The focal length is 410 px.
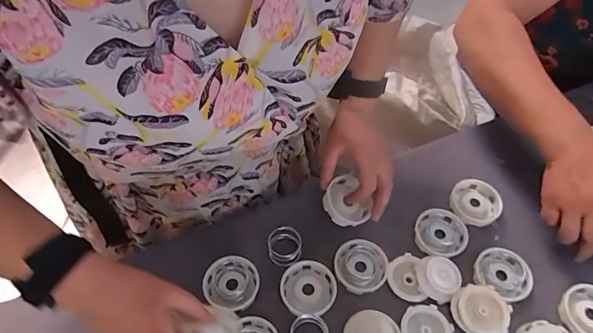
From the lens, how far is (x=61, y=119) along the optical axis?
0.273m

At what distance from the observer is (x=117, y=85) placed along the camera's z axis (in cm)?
24.0

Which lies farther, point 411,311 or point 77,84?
point 411,311

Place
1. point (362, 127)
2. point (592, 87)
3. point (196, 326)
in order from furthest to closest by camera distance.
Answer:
point (592, 87) > point (362, 127) > point (196, 326)

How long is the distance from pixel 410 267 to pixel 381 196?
89mm

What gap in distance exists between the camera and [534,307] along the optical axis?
0.462m

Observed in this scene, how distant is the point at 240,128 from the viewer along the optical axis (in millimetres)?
311

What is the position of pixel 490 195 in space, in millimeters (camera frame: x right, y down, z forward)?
(253, 38, 535)

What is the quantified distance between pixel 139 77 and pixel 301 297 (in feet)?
1.025

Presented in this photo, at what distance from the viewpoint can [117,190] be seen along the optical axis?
0.468 meters

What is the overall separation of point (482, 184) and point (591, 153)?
0.416 ft

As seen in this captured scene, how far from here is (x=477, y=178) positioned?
556 millimetres

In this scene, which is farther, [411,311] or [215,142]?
[411,311]

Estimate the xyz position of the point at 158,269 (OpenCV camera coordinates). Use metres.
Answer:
(-0.171, 0.129, 0.509)

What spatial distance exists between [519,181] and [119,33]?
1.674 ft

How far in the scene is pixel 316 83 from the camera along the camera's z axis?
0.330 m

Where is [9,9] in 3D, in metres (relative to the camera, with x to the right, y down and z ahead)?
(-0.135, -0.074, 0.193)

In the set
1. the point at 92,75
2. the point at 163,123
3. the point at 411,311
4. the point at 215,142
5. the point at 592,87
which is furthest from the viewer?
the point at 592,87

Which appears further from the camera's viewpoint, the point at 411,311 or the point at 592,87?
the point at 592,87

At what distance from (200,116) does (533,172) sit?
46.0 cm

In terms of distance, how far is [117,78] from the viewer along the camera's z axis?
236 millimetres

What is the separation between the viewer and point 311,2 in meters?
0.285

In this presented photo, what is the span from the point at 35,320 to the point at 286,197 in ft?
1.131
